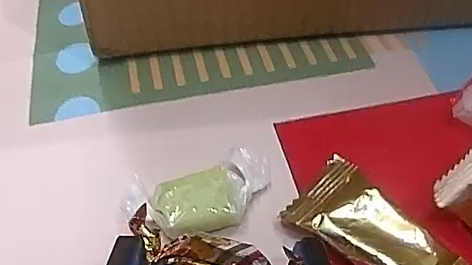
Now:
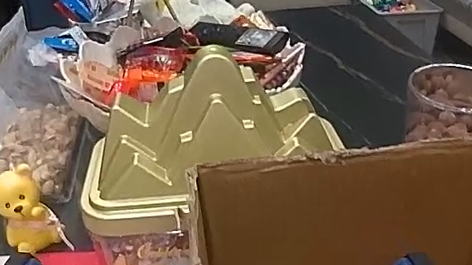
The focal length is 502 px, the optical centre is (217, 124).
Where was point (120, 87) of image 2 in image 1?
out of view
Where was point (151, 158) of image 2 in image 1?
out of view
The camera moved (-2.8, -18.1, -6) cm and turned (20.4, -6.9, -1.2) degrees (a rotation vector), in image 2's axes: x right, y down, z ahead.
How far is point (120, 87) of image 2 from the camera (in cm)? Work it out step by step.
In image 1: out of view, so can't triangulate
Estimated depth ≈ 50.5 cm
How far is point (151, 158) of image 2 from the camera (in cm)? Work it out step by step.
In image 1: out of view, so can't triangulate
Estimated depth ≈ 36.0 cm
